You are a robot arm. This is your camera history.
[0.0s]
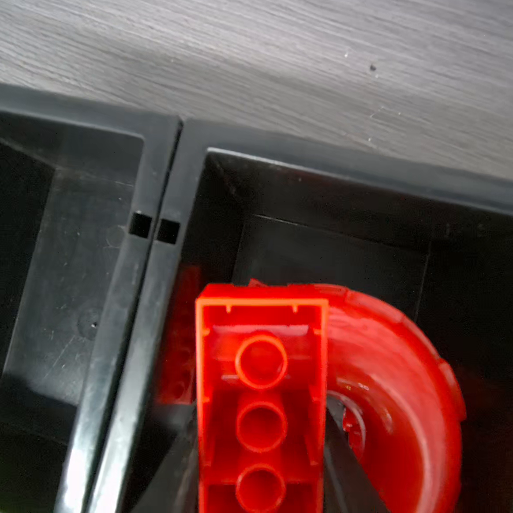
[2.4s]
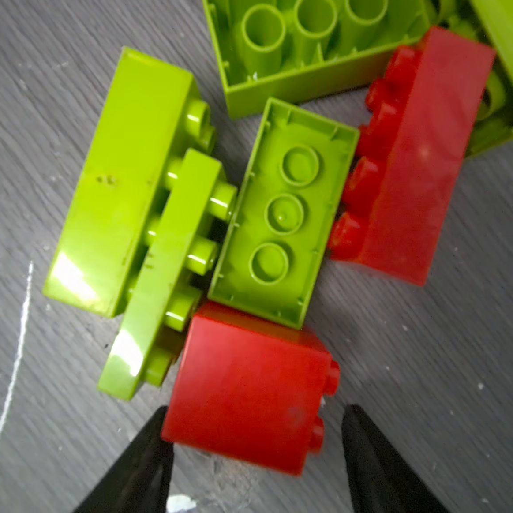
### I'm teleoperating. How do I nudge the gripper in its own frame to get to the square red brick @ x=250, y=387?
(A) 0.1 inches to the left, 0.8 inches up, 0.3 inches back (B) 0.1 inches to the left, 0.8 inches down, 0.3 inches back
(A) 0.1 inches to the left, 0.8 inches up, 0.3 inches back

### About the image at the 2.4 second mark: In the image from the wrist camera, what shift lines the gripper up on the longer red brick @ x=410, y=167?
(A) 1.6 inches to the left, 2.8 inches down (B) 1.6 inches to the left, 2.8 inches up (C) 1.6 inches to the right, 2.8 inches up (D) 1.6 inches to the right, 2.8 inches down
(C) 1.6 inches to the right, 2.8 inches up

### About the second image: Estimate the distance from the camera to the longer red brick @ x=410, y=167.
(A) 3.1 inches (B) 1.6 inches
(A) 3.1 inches

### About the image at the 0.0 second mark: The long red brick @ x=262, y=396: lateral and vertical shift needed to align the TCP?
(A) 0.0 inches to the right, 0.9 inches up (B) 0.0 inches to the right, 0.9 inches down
(A) 0.0 inches to the right, 0.9 inches up

